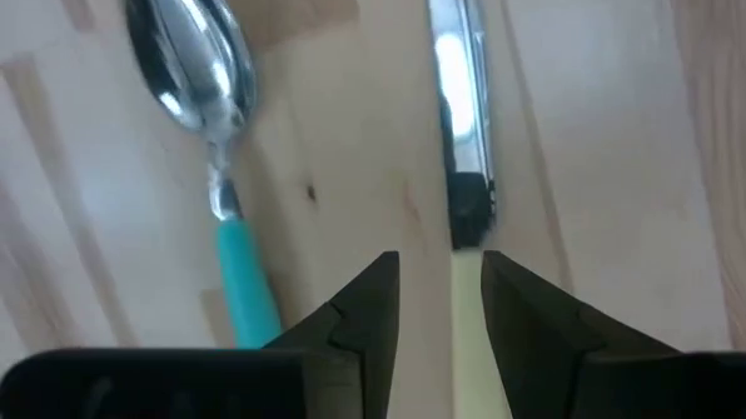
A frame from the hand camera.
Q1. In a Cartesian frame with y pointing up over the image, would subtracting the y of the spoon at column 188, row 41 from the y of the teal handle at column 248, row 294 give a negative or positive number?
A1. Negative.

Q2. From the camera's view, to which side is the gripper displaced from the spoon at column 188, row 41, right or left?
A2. Right.

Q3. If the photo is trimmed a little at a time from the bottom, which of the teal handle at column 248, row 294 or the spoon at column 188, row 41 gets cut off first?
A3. The teal handle.

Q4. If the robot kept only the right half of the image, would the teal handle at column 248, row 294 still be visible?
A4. No.

